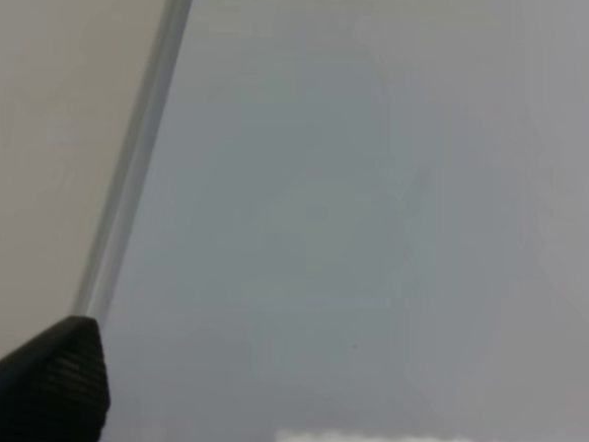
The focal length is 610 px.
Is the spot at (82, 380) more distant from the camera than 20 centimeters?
no
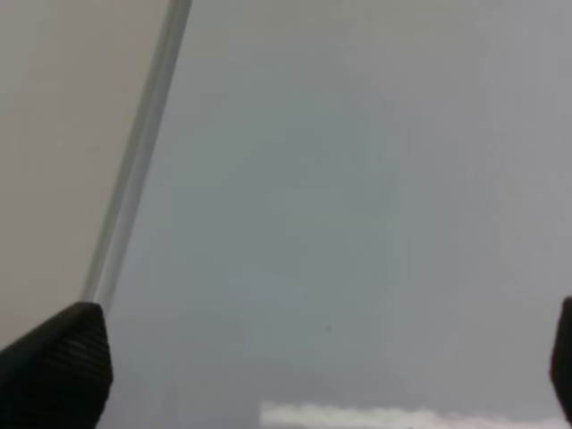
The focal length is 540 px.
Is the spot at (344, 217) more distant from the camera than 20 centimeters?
yes
